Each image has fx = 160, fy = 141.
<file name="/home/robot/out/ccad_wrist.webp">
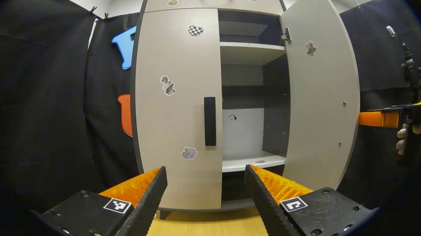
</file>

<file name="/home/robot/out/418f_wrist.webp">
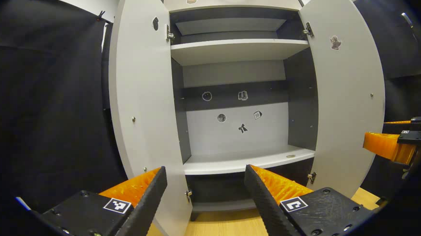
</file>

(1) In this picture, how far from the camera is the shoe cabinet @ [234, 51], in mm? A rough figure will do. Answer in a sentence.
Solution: The estimated depth of the shoe cabinet @ [234, 51] from the camera is 464 mm.
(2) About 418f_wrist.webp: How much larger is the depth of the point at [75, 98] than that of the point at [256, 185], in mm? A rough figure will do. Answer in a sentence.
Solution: The extra depth of the point at [75, 98] over the point at [256, 185] is 441 mm.
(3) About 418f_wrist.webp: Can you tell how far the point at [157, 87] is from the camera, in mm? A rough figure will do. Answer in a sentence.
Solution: The range from the camera to the point at [157, 87] is 314 mm.
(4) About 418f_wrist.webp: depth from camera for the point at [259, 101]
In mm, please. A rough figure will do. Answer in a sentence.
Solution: The point at [259, 101] has a depth from the camera of 669 mm.
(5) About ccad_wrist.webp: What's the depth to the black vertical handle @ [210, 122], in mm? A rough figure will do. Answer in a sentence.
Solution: Looking through the camera, the black vertical handle @ [210, 122] is about 404 mm away.
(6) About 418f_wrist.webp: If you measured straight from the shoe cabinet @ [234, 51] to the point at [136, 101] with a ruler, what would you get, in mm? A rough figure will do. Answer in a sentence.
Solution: The direct distance between the shoe cabinet @ [234, 51] and the point at [136, 101] works out to 384 mm.
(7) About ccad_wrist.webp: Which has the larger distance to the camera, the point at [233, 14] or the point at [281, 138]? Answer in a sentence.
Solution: Out of the point at [233, 14] and the point at [281, 138], the one further from the camera is the point at [281, 138].
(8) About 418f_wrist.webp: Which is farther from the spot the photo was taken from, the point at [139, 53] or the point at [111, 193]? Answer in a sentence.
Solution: Of the point at [139, 53] and the point at [111, 193], the more distant from the viewpoint is the point at [139, 53].
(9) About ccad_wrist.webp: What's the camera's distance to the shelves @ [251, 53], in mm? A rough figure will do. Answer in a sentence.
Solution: The camera sees the shelves @ [251, 53] at a depth of 479 mm.
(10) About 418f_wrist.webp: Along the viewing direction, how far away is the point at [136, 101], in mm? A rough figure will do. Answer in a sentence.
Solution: The estimated depth of the point at [136, 101] from the camera is 220 mm.
